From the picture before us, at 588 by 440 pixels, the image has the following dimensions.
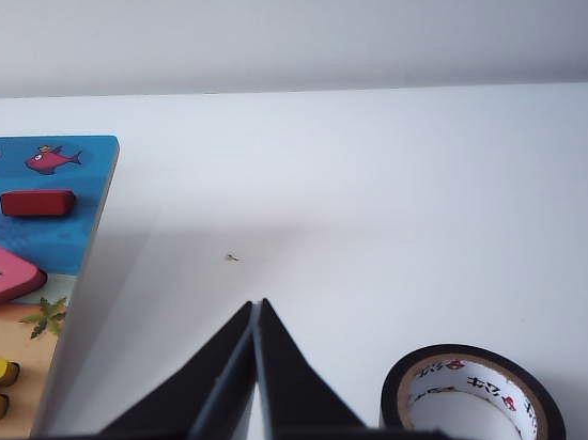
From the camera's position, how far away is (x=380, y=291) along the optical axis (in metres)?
0.266

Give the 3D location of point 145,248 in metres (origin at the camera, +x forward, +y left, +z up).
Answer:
(0.303, 0.093, -0.018)

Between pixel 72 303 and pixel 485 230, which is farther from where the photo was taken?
pixel 485 230

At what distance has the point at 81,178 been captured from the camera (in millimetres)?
263

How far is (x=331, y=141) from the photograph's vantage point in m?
0.424

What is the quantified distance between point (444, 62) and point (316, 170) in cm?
24.8

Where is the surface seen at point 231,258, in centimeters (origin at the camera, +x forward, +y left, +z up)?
(29.1, 3.8, -2.4)

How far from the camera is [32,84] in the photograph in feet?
1.876

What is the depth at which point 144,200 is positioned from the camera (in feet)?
1.161

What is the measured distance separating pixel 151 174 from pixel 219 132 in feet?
0.288

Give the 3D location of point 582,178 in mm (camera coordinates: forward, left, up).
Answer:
(363, -211, 30)

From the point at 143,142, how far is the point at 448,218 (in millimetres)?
273

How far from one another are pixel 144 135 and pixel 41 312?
0.268 m

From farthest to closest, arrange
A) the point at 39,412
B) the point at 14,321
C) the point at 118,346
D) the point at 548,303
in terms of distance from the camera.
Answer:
1. the point at 548,303
2. the point at 118,346
3. the point at 14,321
4. the point at 39,412

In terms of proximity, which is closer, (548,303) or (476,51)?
(548,303)

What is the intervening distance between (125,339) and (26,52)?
1.490 feet

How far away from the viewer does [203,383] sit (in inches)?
2.98

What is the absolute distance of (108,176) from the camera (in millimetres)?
265

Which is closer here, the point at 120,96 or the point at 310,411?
the point at 310,411

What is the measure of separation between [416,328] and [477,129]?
255 mm

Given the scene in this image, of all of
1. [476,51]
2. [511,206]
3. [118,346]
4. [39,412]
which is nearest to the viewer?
[39,412]

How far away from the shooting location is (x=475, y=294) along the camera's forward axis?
10.38 inches

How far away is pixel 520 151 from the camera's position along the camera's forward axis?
40.0 centimetres
